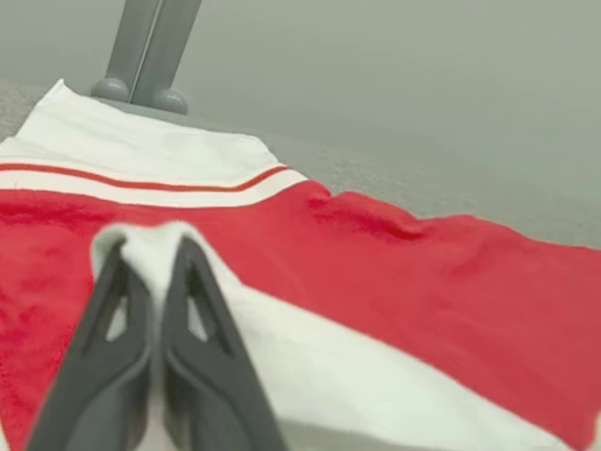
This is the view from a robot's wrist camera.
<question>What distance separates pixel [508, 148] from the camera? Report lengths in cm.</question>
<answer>88.4 cm</answer>
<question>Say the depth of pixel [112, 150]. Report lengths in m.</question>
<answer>0.295 m</answer>
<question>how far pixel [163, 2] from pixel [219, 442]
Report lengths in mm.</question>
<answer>620 mm</answer>
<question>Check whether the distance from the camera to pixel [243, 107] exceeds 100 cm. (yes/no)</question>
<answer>No</answer>
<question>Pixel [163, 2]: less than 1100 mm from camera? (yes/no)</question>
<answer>Yes</answer>
